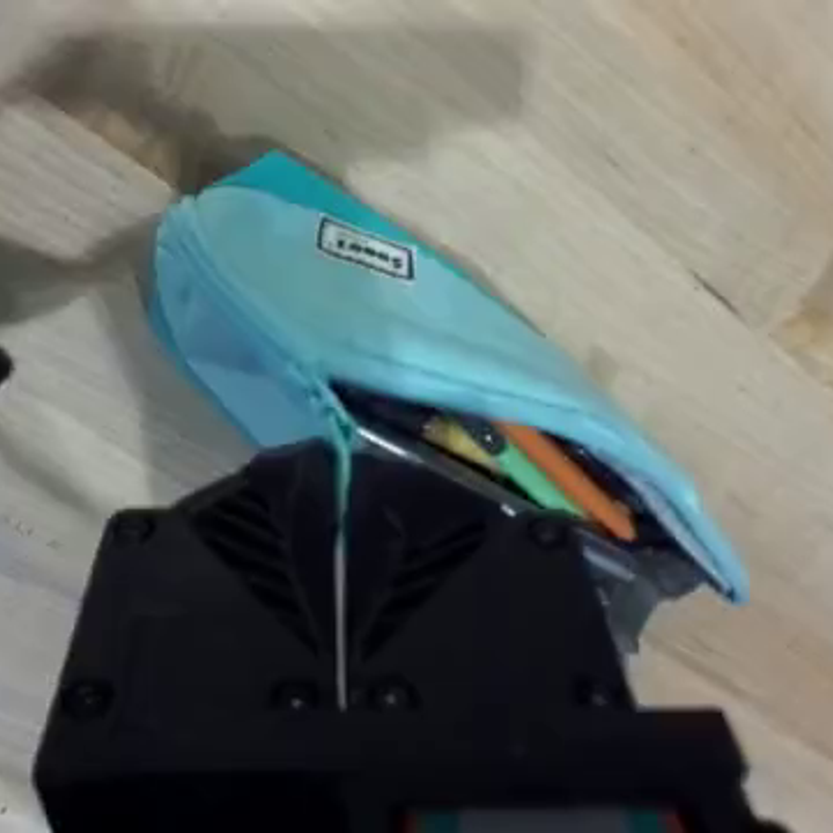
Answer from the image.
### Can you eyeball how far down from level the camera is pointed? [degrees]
66°

